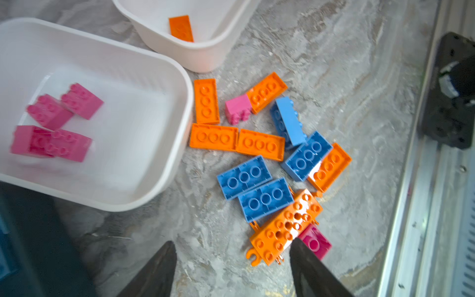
Which is the farther of the small pink lego seen at (80, 100) and the white tub seen at (52, 56) from the gripper's fingertips? Return JSON.
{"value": "white tub"}

Given the location of the pink brick seen at (52, 115), what camera-frame translation (left/right, up/down, forward/back) would bring the small pink lego seen at (80, 100) to it? Report lengths in millimeters. Use signs: + is left and up and forward. Return JSON.
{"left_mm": 31, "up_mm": -20, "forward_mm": -5}

